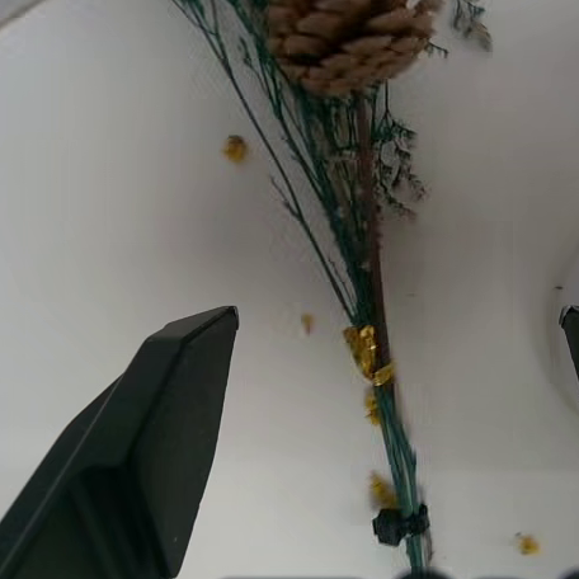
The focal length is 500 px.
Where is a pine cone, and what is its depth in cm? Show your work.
Pixel: (343, 33)
Opposite edges: (269, 36), (429, 36)
Apparent size = 429 - 269 = 160 px
True size ≈ 3.5 cm
Depth = focal length · true size / apparent size = 500 · 3.5 / 160 = 10.9 cm
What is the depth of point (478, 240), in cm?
15.1
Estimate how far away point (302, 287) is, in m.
0.156
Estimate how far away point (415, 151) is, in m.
0.148
